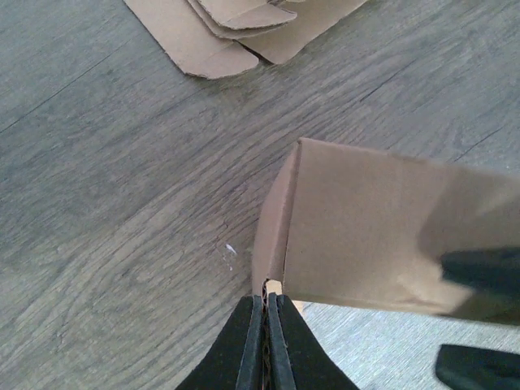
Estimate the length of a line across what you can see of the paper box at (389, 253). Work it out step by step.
True size ≈ 5.0 cm
Edge pixels: (383, 308), (402, 157)
Size in the image = √((402 - 383)² + (308 - 157)²) = 152 px
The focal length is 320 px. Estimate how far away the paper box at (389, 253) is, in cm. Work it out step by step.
Distance = focal length · true size / size in the image = 320 · 5.0 / 152 = 10.5 cm
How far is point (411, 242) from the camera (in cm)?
10.3
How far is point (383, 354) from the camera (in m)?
0.283
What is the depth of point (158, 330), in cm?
27.4
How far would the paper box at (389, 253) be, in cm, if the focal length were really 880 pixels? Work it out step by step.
Distance = focal length · true size / size in the image = 880 · 5.0 / 152 = 28.9 cm
